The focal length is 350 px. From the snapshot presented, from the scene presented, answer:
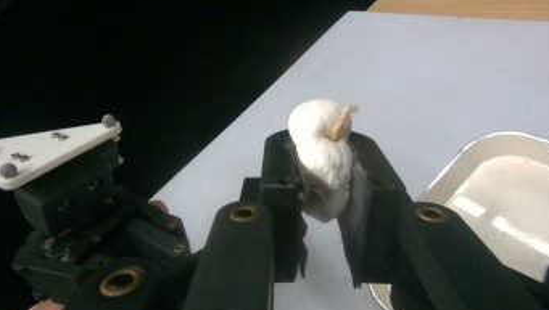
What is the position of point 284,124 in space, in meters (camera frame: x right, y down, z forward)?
(0.012, -0.039, 0.437)

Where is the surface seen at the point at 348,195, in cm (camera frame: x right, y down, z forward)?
(2.0, 1.1, 9.4)

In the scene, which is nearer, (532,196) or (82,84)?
(532,196)

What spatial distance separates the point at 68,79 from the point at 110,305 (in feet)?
3.217

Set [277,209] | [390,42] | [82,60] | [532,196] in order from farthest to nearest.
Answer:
[82,60] > [390,42] > [532,196] > [277,209]

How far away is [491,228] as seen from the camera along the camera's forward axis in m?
0.222

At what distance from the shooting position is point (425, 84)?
13.33 inches

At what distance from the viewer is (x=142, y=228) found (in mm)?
209

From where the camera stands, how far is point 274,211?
7.9 cm

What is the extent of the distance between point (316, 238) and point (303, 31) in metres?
0.893

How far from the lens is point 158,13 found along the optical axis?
892 mm

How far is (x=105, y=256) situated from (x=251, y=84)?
0.904 metres

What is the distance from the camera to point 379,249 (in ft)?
0.264

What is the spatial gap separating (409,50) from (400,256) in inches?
14.33

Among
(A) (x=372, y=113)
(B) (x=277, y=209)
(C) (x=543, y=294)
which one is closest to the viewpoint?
(C) (x=543, y=294)

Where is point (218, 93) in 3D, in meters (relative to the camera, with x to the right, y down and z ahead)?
(-0.165, -0.181, 1.029)

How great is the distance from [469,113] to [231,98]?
827 mm

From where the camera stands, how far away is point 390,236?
0.258 ft

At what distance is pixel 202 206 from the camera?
427 mm

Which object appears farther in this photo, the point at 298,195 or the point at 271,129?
the point at 271,129

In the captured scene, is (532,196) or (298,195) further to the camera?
(532,196)

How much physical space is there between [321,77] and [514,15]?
221mm

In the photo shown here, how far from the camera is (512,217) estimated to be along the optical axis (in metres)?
0.218
